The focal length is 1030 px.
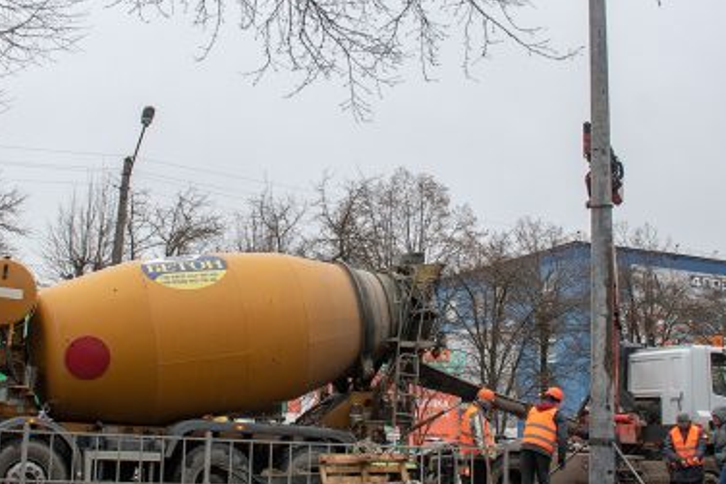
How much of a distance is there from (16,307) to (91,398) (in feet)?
4.93

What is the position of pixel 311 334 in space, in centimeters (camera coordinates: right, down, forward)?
(-70, 126, 1412)

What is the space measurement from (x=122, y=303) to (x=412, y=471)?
4514 mm

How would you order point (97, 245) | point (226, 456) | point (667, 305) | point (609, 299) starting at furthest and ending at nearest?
point (667, 305)
point (97, 245)
point (226, 456)
point (609, 299)

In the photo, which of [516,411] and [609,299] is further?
[516,411]

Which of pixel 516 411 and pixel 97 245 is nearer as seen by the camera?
pixel 516 411

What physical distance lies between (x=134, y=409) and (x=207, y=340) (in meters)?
1.33

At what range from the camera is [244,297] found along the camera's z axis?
13668 mm

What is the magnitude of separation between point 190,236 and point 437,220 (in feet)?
29.1

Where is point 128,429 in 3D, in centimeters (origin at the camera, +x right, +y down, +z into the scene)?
(-305, 243, 1350)

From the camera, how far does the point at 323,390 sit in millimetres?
15456

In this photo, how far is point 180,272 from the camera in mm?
13510

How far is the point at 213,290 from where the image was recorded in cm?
1354

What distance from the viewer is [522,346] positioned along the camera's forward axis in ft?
124

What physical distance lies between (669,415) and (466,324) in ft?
65.2

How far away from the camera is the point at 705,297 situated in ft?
149

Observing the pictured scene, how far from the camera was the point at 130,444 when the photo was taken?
1290 cm

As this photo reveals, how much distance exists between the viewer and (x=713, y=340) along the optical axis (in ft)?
63.1

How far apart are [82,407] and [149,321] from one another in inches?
57.9

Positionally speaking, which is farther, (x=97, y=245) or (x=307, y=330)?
(x=97, y=245)

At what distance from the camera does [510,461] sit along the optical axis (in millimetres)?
15674

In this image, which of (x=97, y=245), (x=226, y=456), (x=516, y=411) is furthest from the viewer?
(x=97, y=245)

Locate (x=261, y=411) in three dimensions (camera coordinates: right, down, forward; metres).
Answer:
(-1.40, 2.34, 14.35)
